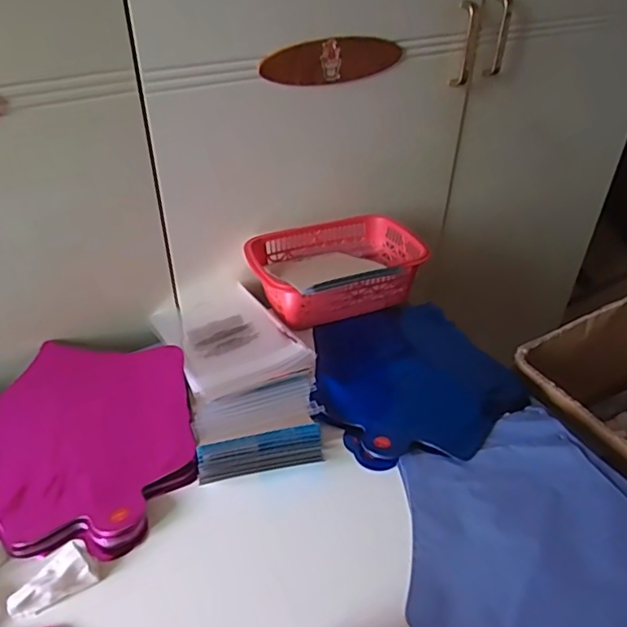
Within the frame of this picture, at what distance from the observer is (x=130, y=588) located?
42.3cm

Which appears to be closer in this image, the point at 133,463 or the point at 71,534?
the point at 71,534

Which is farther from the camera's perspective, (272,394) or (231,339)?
(231,339)

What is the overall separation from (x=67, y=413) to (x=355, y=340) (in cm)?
33.1

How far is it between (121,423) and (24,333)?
0.733 feet

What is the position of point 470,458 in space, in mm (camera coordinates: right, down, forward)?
(151, 139, 526)

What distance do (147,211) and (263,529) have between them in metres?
0.43

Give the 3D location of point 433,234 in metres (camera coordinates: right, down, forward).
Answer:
(0.203, -0.134, 0.925)

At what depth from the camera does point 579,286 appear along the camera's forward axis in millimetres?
1399

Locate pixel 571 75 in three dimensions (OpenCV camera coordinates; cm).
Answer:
(52.5, -48.5, 111.0)

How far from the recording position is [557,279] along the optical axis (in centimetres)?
134.9

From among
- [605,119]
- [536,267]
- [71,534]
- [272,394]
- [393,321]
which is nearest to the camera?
[71,534]

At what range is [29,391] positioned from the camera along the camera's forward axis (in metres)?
0.57

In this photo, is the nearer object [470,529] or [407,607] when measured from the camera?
[407,607]

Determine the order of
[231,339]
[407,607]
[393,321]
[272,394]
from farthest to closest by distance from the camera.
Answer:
[393,321], [231,339], [272,394], [407,607]

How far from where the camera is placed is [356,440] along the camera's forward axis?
1.774 ft

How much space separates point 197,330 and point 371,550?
0.33 meters

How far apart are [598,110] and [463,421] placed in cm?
88.0

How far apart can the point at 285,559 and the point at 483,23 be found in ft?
2.38

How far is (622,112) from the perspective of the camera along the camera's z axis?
42.59 inches

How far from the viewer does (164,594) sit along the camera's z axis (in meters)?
0.43

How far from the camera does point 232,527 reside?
475mm

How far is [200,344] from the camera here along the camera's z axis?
638 mm
